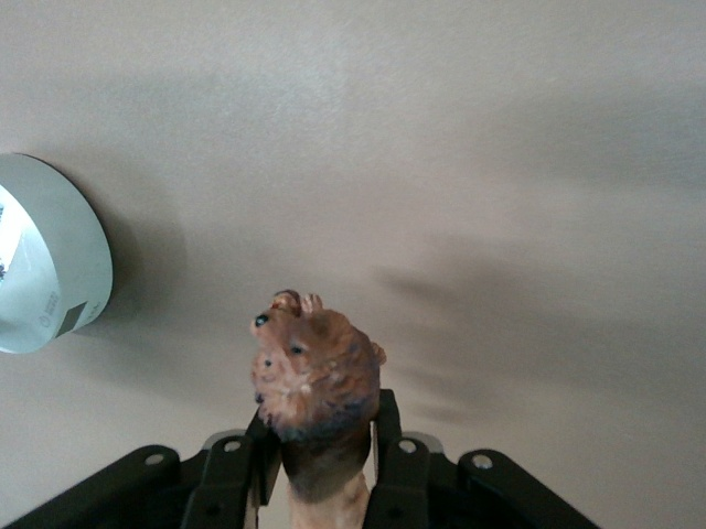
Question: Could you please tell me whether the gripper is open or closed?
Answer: Closed around an object.

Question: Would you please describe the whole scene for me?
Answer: A black two-fingered gripper at the bottom of the view is holding a reddish-brown animal figurine with a textured, furry-looking surface. A pale, rounded object with some printed markings is partly visible at the left edge. The background is a plain, light greyish-beige surface with soft shadows across it.

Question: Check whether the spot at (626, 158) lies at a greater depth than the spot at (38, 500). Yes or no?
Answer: No.

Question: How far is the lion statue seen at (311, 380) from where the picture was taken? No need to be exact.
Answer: 10 cm.

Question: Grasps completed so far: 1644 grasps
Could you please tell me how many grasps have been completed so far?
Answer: 1644 grasps.

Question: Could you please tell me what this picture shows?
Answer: It shows a black gripper holding a brown animal figurine above a plain pale surface, with a pale rounded object at the left edge.

